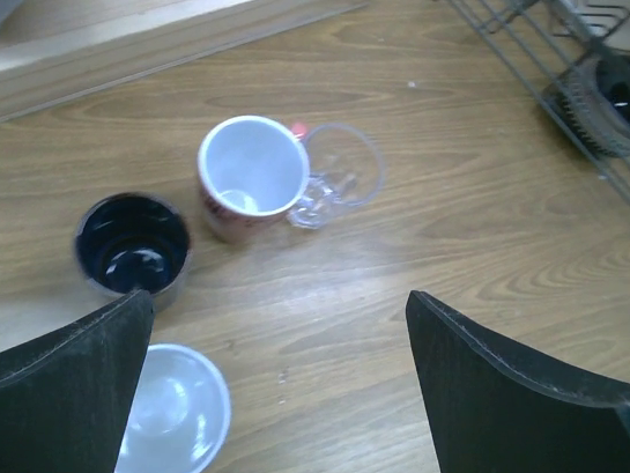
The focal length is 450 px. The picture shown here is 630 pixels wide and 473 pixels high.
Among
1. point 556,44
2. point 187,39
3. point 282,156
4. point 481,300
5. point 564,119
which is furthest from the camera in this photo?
point 556,44

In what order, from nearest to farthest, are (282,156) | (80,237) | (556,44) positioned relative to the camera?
(80,237) → (282,156) → (556,44)

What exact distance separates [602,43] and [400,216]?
0.23 meters

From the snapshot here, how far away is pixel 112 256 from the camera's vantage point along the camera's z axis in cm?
30.1

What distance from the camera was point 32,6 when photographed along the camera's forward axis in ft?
1.16

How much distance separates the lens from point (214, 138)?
276 mm

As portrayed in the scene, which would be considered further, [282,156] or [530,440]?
[282,156]

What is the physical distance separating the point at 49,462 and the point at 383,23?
49.3cm

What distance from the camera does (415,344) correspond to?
142 mm

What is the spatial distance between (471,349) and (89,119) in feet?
1.12

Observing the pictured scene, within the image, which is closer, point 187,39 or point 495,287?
point 187,39

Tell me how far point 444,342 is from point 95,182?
0.30m

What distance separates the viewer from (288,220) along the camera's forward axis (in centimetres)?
37.0

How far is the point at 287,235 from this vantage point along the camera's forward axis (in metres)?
0.37

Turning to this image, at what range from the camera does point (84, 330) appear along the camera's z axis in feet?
0.35

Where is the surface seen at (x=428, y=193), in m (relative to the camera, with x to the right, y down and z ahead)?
(0.106, -0.040, 0.428)

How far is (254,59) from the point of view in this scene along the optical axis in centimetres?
41.3

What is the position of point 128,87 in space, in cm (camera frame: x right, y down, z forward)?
(-15.1, -12.1, 36.3)

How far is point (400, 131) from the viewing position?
1.448 feet

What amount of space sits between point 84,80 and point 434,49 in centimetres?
35.1

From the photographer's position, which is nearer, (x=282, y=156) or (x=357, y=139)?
(x=282, y=156)

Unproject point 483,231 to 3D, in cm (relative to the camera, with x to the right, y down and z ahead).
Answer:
(16.0, -0.4, 43.5)

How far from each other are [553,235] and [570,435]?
1.483 ft
